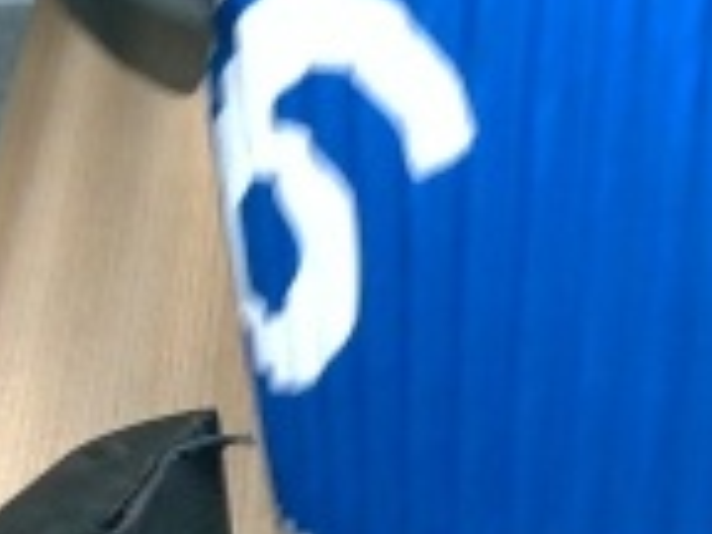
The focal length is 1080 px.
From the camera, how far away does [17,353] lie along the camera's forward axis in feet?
0.71

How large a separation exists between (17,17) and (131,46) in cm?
131.6

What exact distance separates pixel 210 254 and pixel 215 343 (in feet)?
0.07

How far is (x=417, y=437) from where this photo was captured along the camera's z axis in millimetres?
67

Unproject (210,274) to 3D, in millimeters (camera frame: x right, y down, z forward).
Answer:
(-27, 2, 221)

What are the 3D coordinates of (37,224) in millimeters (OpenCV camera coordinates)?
(-62, -7, 236)

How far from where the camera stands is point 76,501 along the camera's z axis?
87 mm

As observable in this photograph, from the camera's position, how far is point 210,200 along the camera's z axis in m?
0.23

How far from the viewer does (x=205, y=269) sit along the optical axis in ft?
0.73

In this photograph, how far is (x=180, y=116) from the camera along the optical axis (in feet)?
0.82

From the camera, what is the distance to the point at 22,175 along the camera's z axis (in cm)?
24.7

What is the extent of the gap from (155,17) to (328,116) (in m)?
0.01

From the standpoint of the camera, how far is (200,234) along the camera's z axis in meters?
0.23

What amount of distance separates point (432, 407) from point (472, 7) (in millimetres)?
23

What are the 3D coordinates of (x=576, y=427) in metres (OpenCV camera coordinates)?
(0.013, 0.009, 0.062)

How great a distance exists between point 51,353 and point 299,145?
0.16 m

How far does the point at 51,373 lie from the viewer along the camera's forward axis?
212 millimetres
